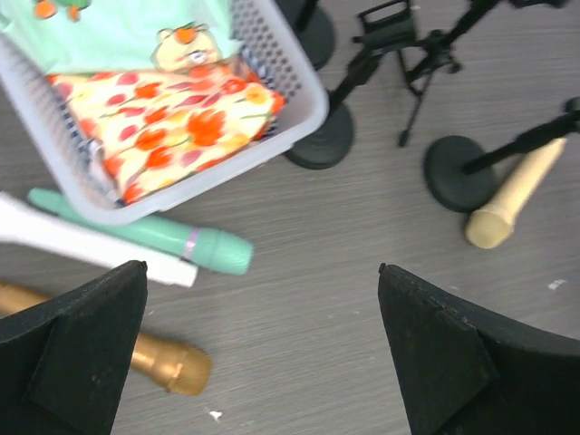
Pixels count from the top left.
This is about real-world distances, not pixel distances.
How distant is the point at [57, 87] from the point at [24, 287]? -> 20.5 centimetres
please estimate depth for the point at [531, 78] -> 64.4 centimetres
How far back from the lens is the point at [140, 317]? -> 13.8 centimetres
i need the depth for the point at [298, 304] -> 46.0 centimetres
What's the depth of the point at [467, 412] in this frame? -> 8.4 centimetres
